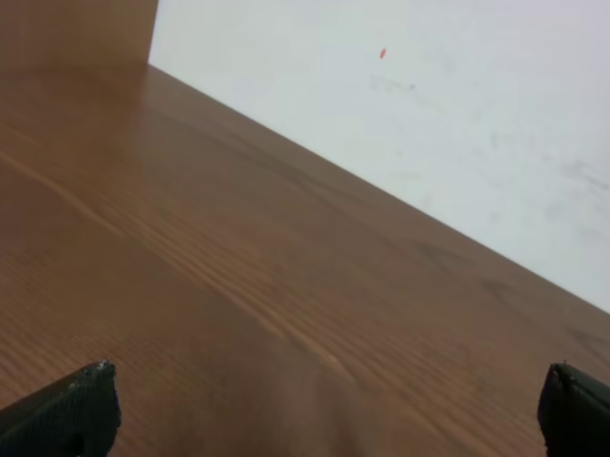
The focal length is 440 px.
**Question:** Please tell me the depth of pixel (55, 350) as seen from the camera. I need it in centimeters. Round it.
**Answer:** 27 cm

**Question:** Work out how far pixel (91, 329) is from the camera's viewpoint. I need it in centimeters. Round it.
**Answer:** 29 cm

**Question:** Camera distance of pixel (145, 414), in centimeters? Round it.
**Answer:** 26 cm

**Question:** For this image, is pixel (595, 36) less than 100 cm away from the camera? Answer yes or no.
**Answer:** yes

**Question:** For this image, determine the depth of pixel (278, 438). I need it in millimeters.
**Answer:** 274 mm

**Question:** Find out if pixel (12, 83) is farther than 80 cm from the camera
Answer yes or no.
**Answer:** no

